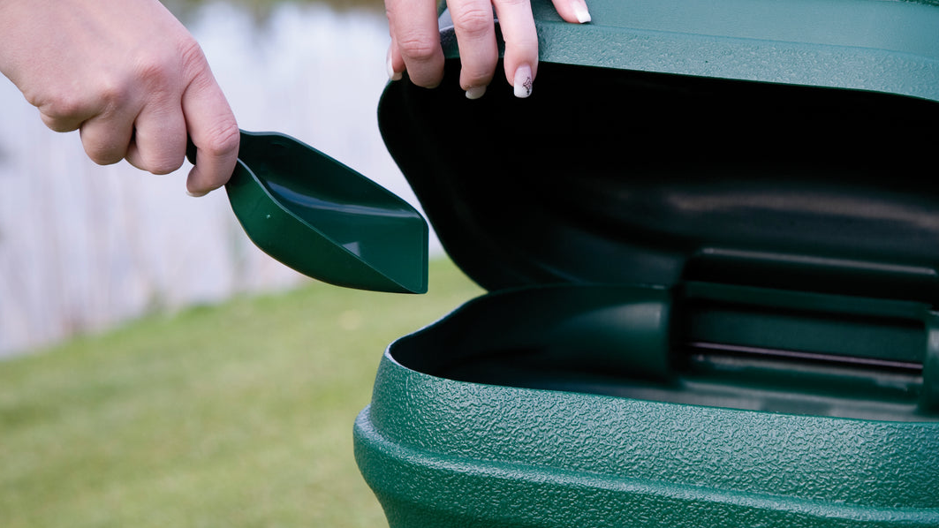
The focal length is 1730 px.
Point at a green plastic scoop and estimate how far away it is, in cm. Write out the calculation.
Location: (327, 217)
Opposite edges: (238, 164), (427, 276)
Apparent size = √((427 − 238)² + (276 − 164)²) = 220 px
Physical size ≈ 10.0 cm
Depth = focal length × physical size ÷ apparent size = 1730 × 10.0 ÷ 220 = 78.6 cm
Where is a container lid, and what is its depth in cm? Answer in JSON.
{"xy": [783, 139], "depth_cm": 91.1}
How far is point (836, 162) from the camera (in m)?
0.913
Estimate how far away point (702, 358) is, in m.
0.973
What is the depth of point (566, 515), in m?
0.739
